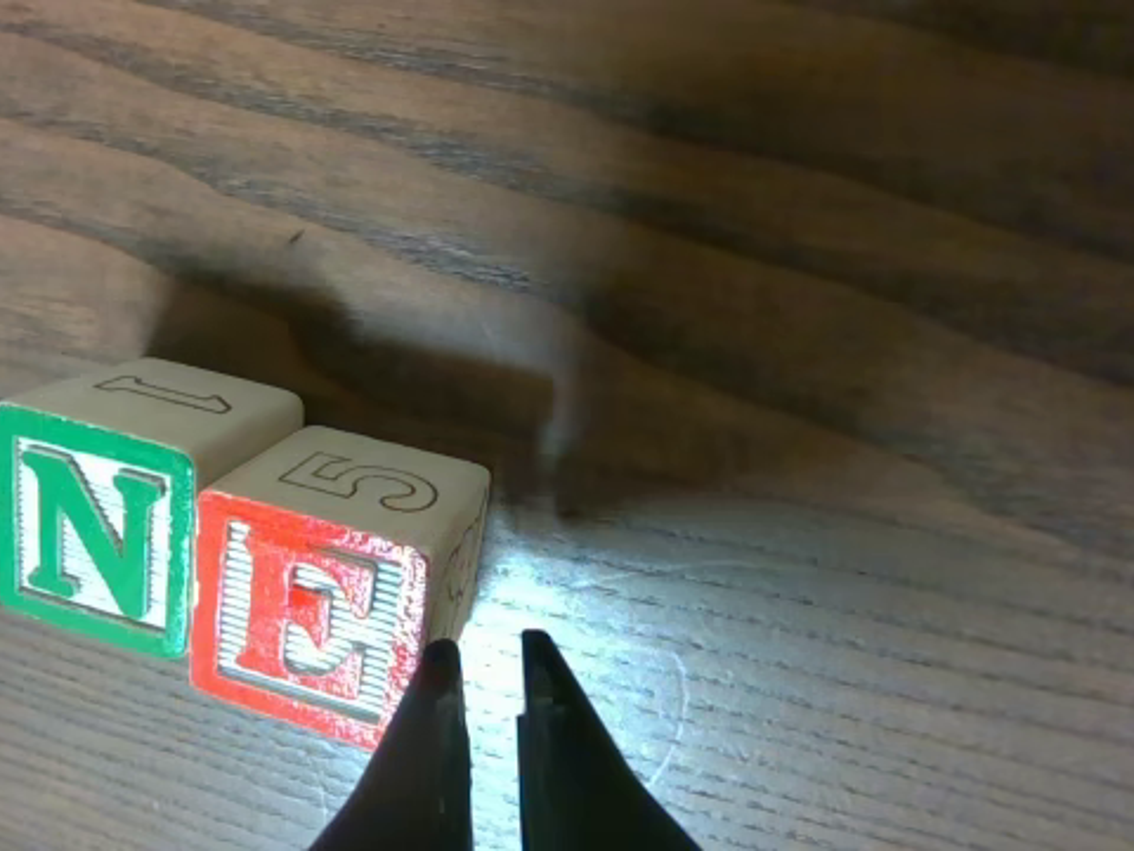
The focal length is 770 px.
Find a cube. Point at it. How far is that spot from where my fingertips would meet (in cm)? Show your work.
Where the fingertips would meet: at (468, 703), depth ~ 9.5 cm
Cube: at (343, 518), depth ~ 9.0 cm
Ahead = object depth - fingertip depth = 9.0 - 9.5 = -0.5 cm
Right of the fingertips ~ -1.5 cm
Down from the fingertips ~ -2.3 cm
Total distance = sqrt(ahead**2 + right**2 + down**2) = sqrt((-0.5)**2 + (-1.5)**2 + (-2.3)**2) = 2.8 cm
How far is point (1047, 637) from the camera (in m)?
0.101
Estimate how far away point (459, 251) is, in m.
0.107
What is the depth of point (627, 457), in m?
0.108
